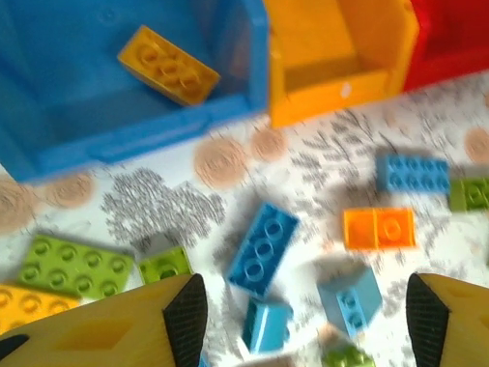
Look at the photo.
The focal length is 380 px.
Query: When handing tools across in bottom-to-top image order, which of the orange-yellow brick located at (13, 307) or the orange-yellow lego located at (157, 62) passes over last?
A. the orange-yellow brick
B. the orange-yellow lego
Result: B.
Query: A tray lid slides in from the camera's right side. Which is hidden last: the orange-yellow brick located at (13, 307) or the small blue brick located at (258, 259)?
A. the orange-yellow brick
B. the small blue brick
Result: A.
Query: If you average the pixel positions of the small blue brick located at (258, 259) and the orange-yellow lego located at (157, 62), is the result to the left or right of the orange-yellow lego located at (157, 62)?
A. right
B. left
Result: A.
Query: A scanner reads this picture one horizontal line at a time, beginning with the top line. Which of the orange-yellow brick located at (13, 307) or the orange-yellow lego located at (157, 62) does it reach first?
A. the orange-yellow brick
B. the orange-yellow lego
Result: B.
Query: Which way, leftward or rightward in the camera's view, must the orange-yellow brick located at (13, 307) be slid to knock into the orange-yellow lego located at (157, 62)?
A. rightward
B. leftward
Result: A.
